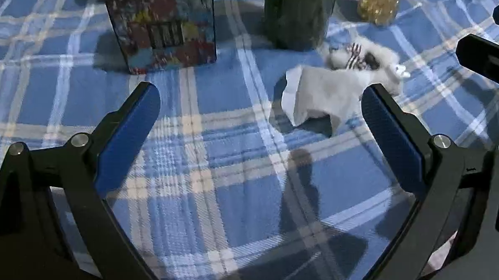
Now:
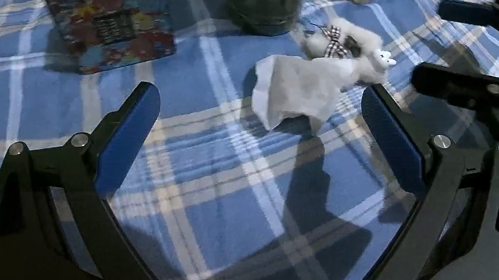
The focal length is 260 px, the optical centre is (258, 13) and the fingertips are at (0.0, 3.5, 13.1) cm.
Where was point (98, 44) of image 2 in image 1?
[149, 48]
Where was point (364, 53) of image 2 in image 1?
[382, 67]
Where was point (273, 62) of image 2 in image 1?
[300, 71]
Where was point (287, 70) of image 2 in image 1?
[312, 77]
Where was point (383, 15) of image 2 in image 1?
[402, 36]
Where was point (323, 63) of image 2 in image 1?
[344, 73]
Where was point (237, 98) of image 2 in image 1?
[268, 100]
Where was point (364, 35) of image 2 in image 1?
[382, 51]
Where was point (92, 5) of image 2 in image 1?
[148, 13]
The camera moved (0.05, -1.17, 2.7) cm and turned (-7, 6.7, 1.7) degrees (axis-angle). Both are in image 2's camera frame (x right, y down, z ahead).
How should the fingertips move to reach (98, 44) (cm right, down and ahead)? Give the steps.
Same point in image 1: (149, 48)
Lens distortion: too large to triangulate
Depth by eye ≈ 13.0 cm
Right of the camera ≈ -9.4 cm
Down from the camera ≈ 1.8 cm
From the fingertips = (right, down, depth) - fingertips = (-9.4, 1.8, 13.0) - (0.0, 3.5, 13.1) = (-9.4, -1.7, -0.1) cm
Between the fingers? no
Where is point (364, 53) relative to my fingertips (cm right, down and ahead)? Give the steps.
Same point in image 1: (382, 67)
Lens distortion: too large to triangulate
Depth by eye ≈ 16.8 cm
Right of the camera ≈ 7.3 cm
Down from the camera ≈ 2.8 cm
From the fingertips = (right, down, depth) - fingertips = (7.3, 2.8, 16.8) - (0.0, 3.5, 13.1) = (7.3, -0.7, 3.7) cm
Between the fingers? no
